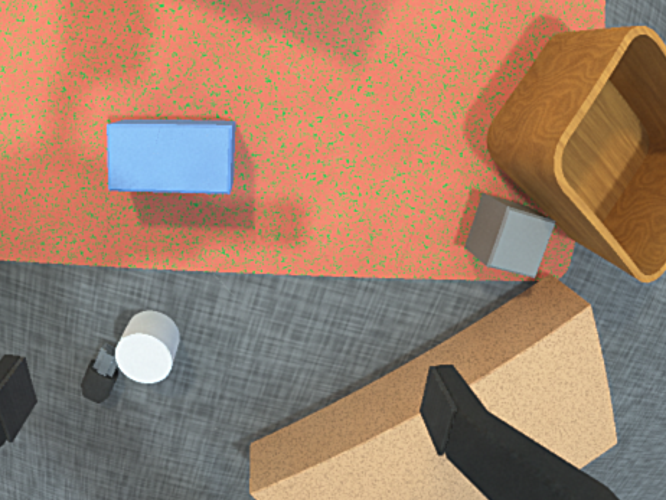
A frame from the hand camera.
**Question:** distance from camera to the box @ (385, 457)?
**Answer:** The box @ (385, 457) sits about 232 mm away.

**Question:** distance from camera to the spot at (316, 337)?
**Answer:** The spot at (316, 337) sits about 250 mm away.

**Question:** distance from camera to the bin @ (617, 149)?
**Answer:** The bin @ (617, 149) sits about 236 mm away.

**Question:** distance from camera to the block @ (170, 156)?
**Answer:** The block @ (170, 156) sits about 181 mm away.

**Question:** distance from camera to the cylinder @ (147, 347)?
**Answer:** The cylinder @ (147, 347) sits about 211 mm away.

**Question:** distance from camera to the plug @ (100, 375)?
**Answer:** The plug @ (100, 375) sits about 227 mm away.

